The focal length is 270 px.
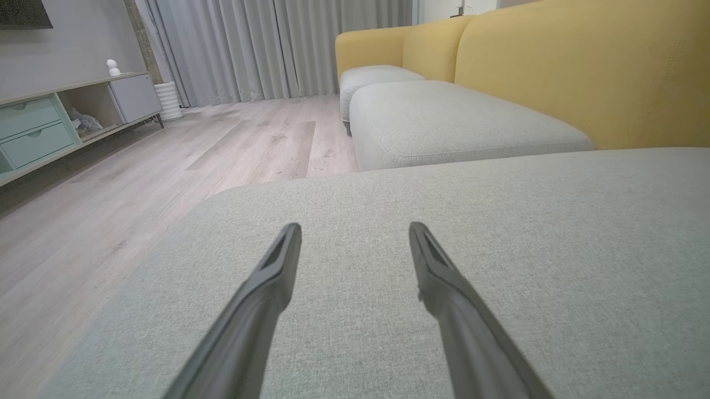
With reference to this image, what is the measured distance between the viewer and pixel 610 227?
27.7 cm

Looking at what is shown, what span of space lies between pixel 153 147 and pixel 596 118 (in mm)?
2555

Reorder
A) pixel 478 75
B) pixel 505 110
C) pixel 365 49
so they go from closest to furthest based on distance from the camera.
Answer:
pixel 505 110 → pixel 478 75 → pixel 365 49

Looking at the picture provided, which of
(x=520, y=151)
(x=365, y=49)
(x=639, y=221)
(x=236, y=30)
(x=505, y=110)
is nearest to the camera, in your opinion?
(x=639, y=221)

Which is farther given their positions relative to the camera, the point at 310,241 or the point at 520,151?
the point at 520,151

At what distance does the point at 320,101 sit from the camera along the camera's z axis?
3.086 m

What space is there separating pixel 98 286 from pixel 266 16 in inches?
130.74

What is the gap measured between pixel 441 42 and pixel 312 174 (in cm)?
116.7

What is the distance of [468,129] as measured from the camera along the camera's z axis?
686 millimetres

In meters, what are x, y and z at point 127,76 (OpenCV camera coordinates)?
(-1.808, -1.077, 2.077)

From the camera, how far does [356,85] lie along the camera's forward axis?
1688mm

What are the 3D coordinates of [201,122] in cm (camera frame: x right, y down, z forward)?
(-149.1, -85.9, 260.1)

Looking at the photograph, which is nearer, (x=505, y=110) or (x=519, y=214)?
(x=519, y=214)

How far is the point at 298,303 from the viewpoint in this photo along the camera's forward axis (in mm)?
236

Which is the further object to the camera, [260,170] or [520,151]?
[260,170]

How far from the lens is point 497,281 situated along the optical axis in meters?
0.237

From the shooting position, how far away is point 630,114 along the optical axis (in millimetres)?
611

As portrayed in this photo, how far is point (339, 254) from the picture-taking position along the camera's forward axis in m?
0.283

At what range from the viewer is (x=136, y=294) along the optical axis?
10.98 inches

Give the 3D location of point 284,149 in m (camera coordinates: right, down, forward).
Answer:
(-0.452, -0.394, 1.744)

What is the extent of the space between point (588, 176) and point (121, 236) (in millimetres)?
1402

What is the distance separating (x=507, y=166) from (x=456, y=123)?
32.7 centimetres

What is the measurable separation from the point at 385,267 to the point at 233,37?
3.797 metres
